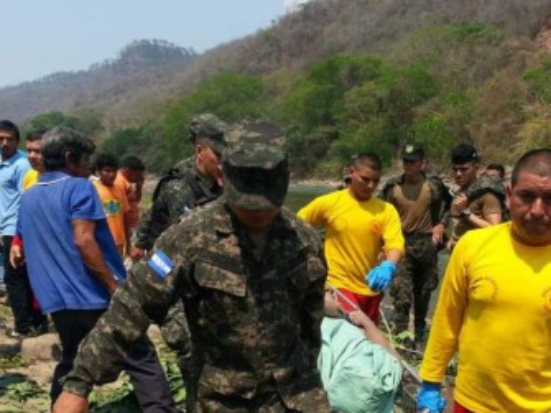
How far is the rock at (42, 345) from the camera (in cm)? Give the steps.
Edge pixels: (19, 347), (60, 347)
Actual size ≈ 35.0 cm
Size in the image = 60 - 19 = 41 px
Focal length ≈ 740 px
Distance = focal length * actual size / size in the image = 740 * 35.0 / 41 = 631.7 cm
